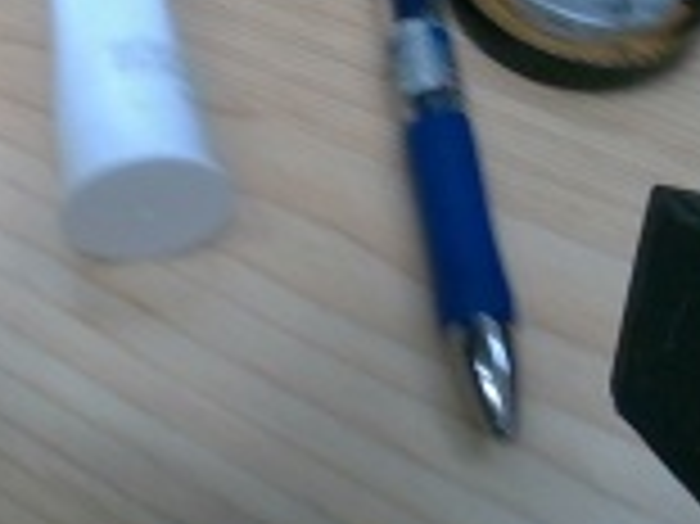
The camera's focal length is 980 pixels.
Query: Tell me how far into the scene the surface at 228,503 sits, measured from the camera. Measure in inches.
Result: It's about 5.5 in away.
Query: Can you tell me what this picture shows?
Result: A blurry close-up of a light wooden surface with a white cylindrical object, a blue pen with a silver tip, part of a round object with a wood-coloured rim, and a dark shape at the right edge.
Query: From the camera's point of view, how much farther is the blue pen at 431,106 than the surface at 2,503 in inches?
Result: The gap is 1.6 in.
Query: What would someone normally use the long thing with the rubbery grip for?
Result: Writing
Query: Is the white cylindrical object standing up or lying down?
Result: It seems to be lying on its side.
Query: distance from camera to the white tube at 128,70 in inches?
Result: I'd estimate 5.7 in.
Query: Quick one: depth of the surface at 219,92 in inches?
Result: 7.0 in, roughly.
